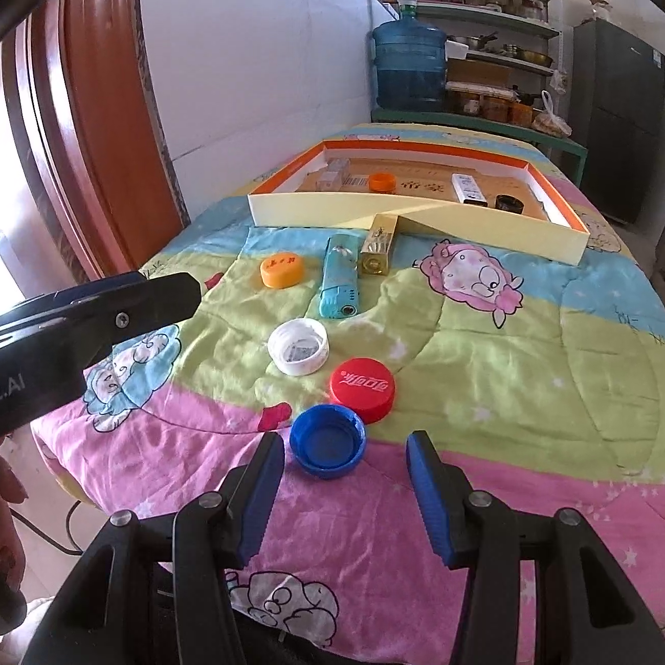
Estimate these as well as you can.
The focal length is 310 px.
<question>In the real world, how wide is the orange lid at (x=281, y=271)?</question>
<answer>3.0 centimeters</answer>
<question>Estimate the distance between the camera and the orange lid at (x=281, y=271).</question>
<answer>20.0 centimeters</answer>
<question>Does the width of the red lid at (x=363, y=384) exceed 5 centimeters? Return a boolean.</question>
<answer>false</answer>
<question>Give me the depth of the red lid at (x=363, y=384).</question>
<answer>13.7 centimeters</answer>
